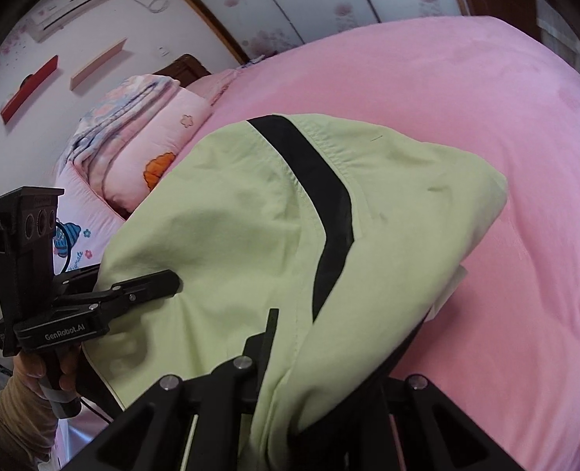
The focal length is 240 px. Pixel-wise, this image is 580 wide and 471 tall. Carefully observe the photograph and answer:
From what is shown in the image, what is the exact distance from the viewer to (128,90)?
702mm

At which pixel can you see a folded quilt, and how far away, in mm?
[142, 132], 743 mm

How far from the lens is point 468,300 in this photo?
0.546 ft

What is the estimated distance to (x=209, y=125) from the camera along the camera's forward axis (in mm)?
895

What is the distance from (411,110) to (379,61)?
1.107ft

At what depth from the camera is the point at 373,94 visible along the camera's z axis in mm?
422

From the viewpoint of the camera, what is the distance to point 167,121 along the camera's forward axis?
815mm

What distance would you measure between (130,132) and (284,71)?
2.212 ft

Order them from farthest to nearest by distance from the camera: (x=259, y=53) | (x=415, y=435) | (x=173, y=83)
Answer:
1. (x=259, y=53)
2. (x=173, y=83)
3. (x=415, y=435)

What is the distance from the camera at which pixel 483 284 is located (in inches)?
6.52

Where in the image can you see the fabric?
(228, 234)

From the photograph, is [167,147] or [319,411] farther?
[167,147]

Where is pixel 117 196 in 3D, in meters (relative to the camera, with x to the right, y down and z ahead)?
(-0.609, -0.149, 0.681)

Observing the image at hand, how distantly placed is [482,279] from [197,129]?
1092 millimetres

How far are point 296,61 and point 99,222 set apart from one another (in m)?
1.029

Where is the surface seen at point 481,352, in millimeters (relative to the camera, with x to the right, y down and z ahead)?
(164, 96, 136)

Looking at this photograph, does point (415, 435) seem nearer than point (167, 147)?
Yes

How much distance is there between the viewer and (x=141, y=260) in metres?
0.170

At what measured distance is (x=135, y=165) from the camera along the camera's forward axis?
71.8 centimetres
